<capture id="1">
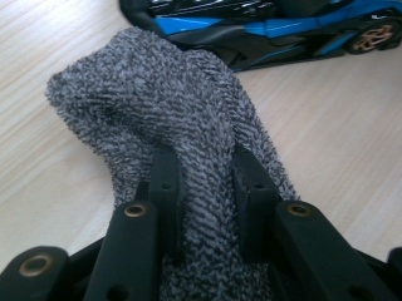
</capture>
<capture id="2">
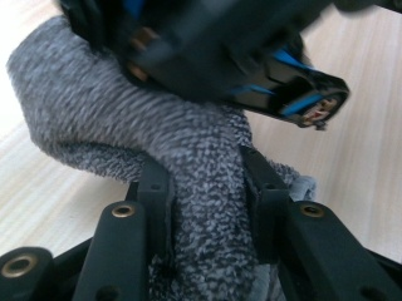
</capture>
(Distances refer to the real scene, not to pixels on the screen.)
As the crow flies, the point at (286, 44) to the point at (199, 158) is 0.037 metres.
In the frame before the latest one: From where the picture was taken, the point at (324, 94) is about 0.144 metres away.
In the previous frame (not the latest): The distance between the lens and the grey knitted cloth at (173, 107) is 0.081 metres.
